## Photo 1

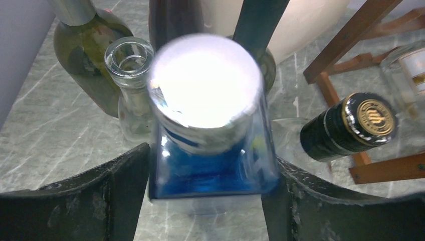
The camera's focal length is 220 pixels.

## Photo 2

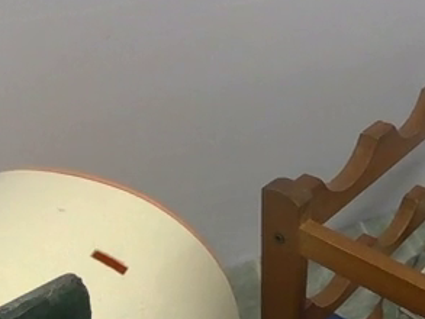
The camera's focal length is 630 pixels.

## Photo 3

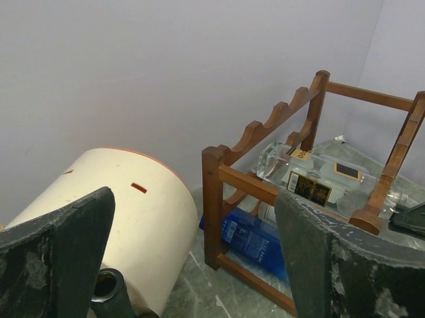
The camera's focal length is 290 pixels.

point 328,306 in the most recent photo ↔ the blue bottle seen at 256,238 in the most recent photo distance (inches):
16.7
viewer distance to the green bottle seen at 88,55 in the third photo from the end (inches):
7.4
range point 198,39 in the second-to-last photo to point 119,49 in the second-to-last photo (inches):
2.9
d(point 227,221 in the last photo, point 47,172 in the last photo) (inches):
13.8
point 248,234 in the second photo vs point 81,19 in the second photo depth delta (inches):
7.2
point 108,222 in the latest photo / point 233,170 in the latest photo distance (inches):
10.6
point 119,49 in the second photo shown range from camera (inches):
22.0
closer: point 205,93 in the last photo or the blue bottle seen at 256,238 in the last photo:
blue bottle seen at 256,238 in the last photo
